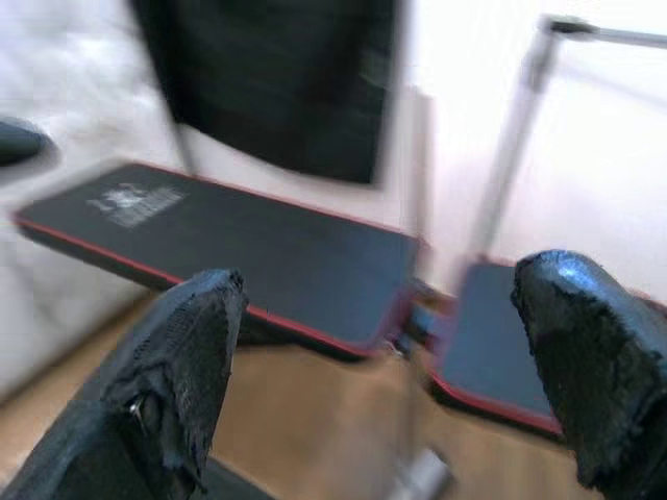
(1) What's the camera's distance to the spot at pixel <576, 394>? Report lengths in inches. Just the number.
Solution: 3.1
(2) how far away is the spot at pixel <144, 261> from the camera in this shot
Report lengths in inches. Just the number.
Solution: 24.2
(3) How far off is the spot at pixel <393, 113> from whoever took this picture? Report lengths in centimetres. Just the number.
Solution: 99.0
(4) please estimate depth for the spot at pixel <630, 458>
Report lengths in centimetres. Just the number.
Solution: 6.6
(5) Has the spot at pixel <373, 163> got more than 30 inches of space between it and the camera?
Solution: yes
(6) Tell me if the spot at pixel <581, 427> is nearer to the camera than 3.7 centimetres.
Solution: no
